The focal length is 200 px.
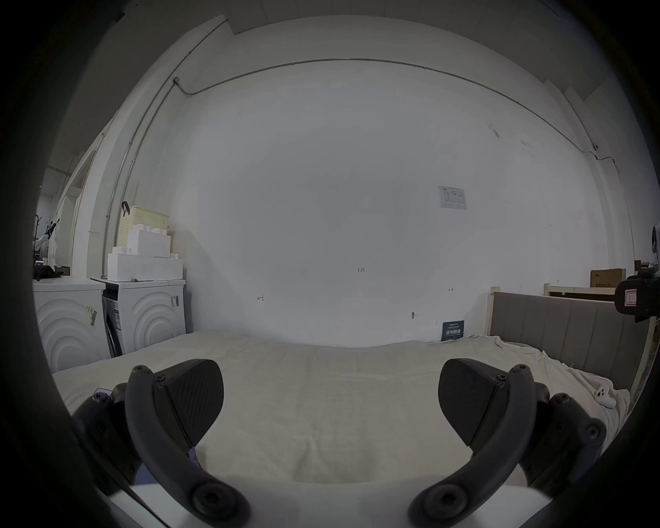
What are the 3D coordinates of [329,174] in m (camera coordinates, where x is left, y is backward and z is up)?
(0.008, -1.204, 0.598)

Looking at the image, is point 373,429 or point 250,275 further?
point 250,275

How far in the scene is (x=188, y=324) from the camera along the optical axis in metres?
1.237

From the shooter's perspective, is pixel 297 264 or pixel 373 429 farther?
pixel 297 264

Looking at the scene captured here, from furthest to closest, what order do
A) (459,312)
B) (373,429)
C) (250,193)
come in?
(250,193) → (459,312) → (373,429)

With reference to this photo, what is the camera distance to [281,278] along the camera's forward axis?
47.10 inches

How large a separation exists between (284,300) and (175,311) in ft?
2.583

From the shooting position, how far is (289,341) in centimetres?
116.5

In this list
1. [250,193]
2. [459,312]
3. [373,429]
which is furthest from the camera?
[250,193]

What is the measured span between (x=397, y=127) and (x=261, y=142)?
1.049 metres

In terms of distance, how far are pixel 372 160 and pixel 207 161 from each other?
4.447 ft

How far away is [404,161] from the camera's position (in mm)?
1179

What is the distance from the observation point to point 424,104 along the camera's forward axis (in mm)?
1188

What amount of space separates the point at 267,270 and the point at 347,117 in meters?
1.281

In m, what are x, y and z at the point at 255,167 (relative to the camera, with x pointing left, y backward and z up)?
(0.550, -1.247, 0.708)

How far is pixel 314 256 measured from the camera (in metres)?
1.188

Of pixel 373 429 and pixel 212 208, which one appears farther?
pixel 212 208

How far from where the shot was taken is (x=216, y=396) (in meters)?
0.067

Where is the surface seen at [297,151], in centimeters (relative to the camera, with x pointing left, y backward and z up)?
(23.3, -122.7, 80.4)

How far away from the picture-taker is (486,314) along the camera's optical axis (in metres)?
1.071

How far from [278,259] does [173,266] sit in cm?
79.1

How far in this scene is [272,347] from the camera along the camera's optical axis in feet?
3.319

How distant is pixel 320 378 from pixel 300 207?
98.6 cm
